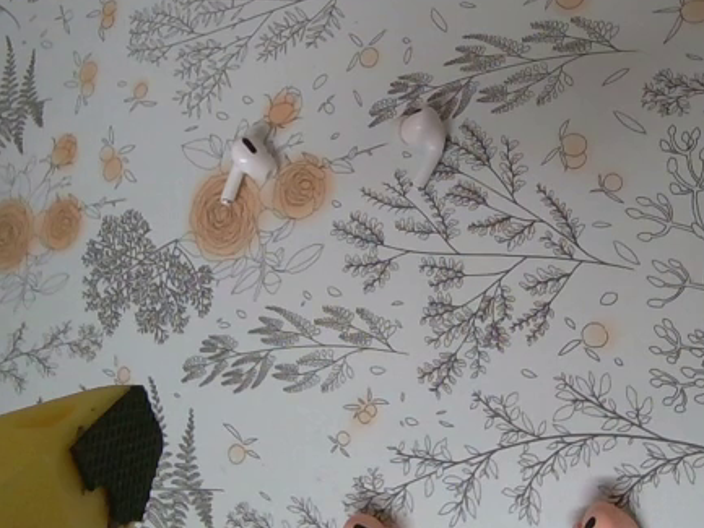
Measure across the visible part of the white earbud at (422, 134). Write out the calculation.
True span ≈ 2.4 cm
Endpoints: (417, 113), (433, 171)
Apparent span = √((433 - 417)² + (171 - 113)²) = 60 px
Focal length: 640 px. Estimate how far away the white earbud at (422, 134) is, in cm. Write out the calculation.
Depth = focal length × true span / apparent span = 640 × 2.4 / 60 = 25.6 cm
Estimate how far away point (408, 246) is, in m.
0.256
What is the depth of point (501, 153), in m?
0.249
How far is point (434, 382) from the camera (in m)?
0.242
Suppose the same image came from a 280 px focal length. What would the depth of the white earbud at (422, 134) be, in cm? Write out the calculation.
Depth = focal length × true span / apparent span = 280 × 2.4 / 60 = 11.2 cm
